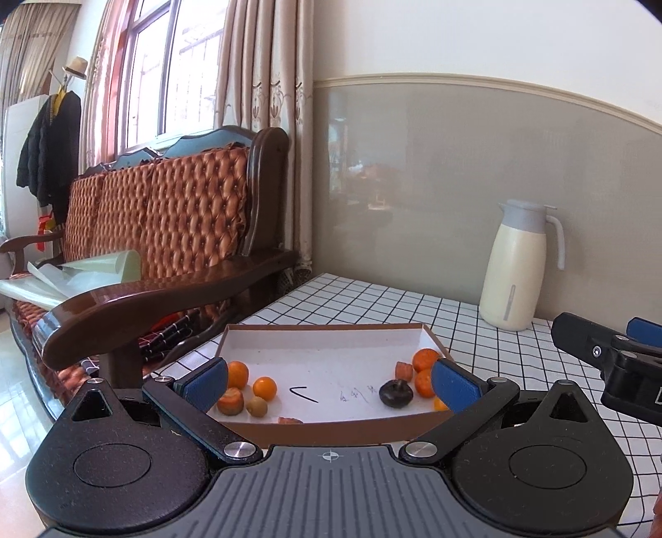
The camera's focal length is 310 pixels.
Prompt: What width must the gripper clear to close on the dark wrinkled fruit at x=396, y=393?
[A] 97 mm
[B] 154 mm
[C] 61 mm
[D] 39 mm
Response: D

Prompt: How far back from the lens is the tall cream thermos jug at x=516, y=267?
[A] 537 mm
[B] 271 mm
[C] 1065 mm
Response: A

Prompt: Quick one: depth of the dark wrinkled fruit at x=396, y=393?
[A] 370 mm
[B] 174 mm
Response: A

